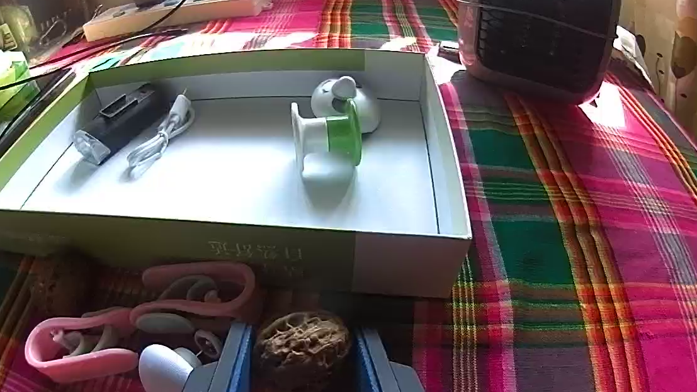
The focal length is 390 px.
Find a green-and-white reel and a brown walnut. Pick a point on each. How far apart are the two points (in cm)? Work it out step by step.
Green-and-white reel: at (327, 136), depth ≈ 17.5 cm
Brown walnut: at (302, 357), depth ≈ 10.6 cm
Gap across the image ≈ 8.1 cm
Depth gap = 17.5 - 10.6 = 6.9 cm
Straight-line distance = √(gap across the image² + depth gap²) = √(8.1² + 6.9²) = 10.6 cm
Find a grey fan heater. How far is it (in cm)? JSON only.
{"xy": [538, 4], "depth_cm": 17.8}
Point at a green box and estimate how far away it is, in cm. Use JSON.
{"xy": [239, 246], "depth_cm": 13.2}
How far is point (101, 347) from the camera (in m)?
0.125
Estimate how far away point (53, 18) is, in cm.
45.6
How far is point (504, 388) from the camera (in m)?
0.114
